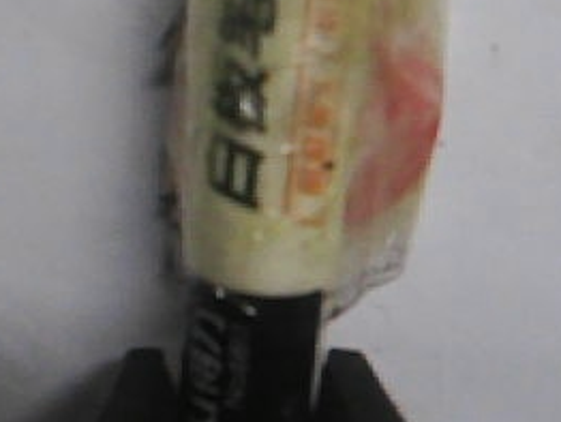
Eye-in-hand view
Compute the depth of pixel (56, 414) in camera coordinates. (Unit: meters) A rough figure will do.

0.13 meters

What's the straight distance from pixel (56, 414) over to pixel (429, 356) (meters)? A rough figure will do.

0.05 meters

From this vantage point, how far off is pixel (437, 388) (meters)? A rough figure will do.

0.14 meters

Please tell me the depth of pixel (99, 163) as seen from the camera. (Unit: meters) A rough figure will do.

0.12 meters

